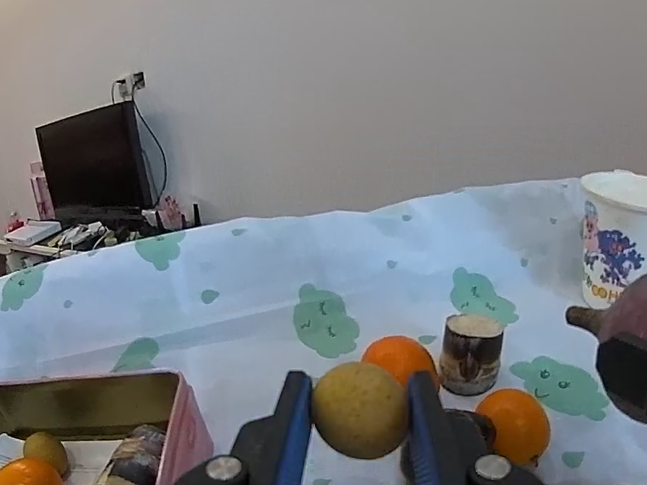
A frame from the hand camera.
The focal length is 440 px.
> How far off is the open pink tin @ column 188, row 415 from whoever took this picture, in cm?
19.0
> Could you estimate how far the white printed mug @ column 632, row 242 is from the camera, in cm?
26.2
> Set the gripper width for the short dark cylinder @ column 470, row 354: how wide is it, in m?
0.035
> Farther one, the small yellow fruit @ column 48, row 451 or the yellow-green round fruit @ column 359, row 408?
small yellow fruit
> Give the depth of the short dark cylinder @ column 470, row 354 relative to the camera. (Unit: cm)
23.3
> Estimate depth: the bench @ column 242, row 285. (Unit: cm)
32.5
